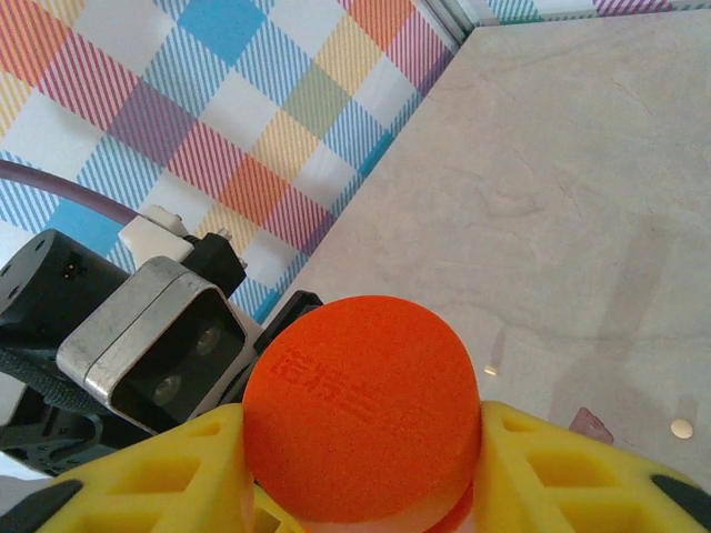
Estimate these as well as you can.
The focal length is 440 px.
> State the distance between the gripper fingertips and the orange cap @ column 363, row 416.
0.01 meters
